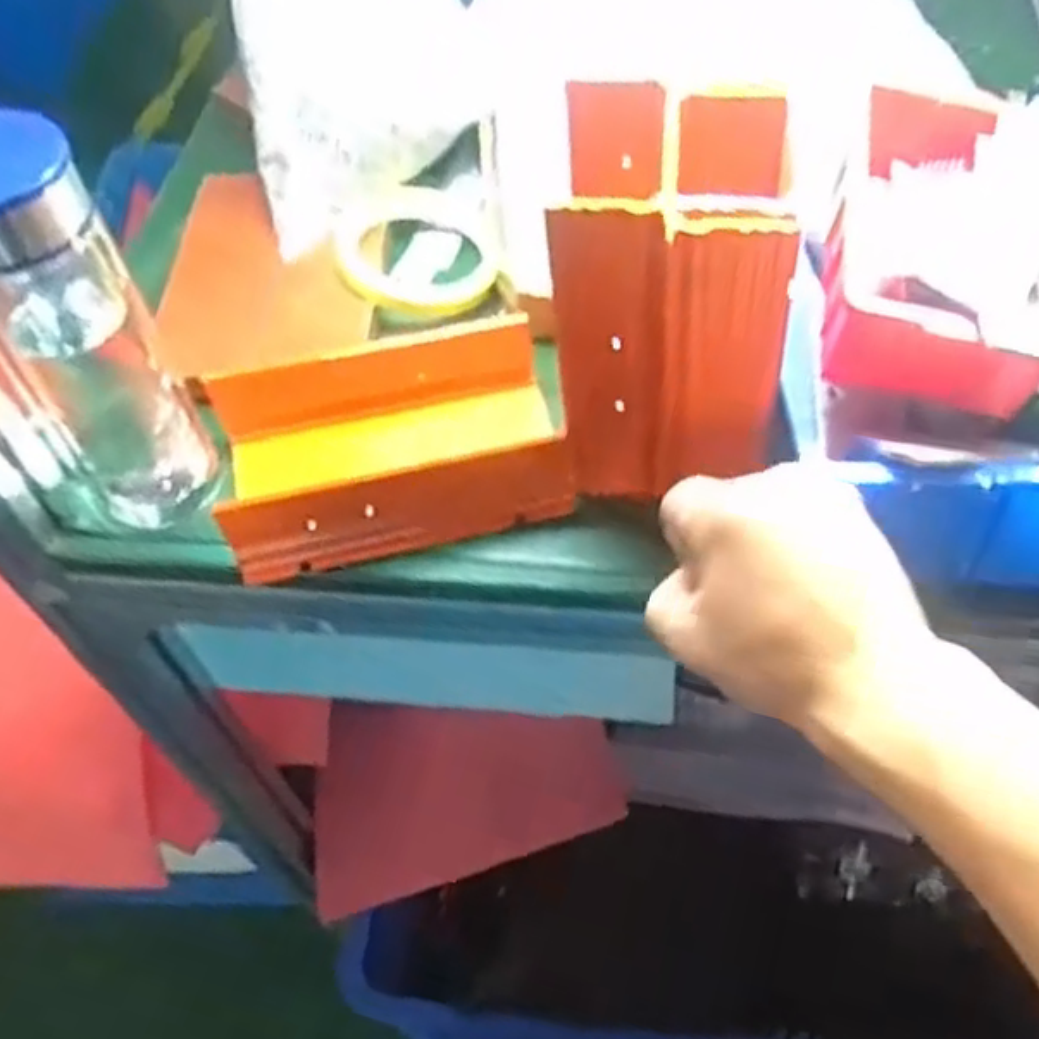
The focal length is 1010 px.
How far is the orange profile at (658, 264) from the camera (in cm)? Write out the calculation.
Edges: (653, 81), (653, 499)
Real size ≈ 19.0 cm
Apparent size = 499 - 81 = 418 px
Depth = focal length × real size / apparent size = 1010 × 19.0 / 418 = 45.9 cm
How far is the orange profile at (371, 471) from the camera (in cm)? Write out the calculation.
Edges: (216, 521), (566, 444)
Real size ≈ 18.4 cm
Apparent size = √((566 - 216)² + (521 - 444)²) = 358 px
Depth = focal length × real size / apparent size = 1010 × 18.4 / 358 = 51.9 cm
